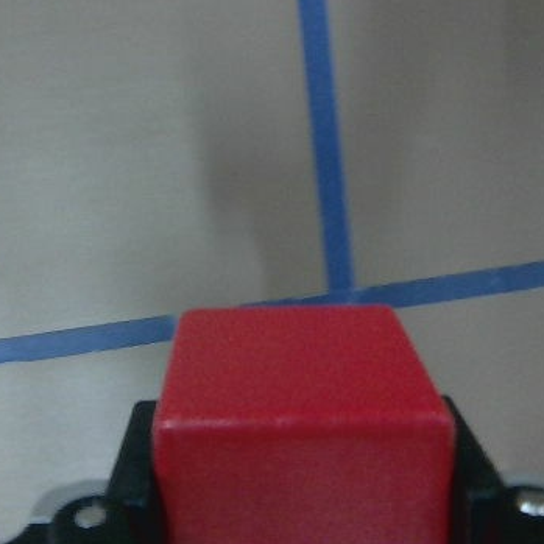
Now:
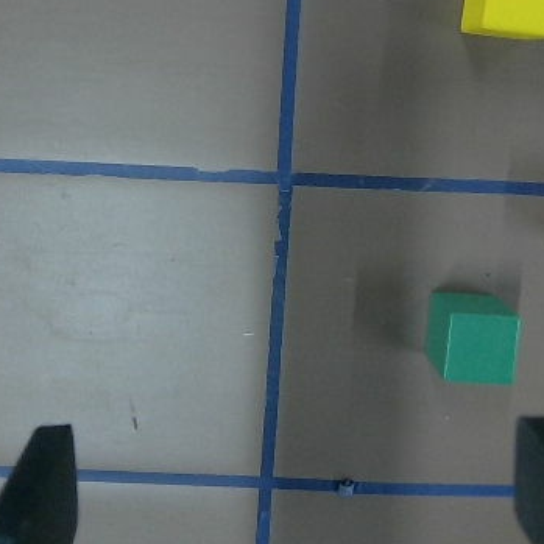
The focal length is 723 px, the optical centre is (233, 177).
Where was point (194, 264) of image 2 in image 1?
hidden
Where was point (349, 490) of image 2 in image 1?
out of view
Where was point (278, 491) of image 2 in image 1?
out of view
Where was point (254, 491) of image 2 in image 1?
out of view
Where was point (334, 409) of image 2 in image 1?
out of view
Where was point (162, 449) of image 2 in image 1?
out of view
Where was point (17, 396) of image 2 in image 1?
out of view
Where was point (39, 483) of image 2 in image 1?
on the gripper
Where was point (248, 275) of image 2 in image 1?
hidden
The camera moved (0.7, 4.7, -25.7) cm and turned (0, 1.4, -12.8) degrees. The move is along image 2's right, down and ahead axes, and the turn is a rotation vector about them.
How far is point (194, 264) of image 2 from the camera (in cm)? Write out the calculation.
Match in image 1: hidden, so can't triangulate
Depth ≈ 52.8 cm
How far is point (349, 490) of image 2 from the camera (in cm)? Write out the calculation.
Match in image 1: out of view, so can't triangulate
Depth ≈ 55.3 cm
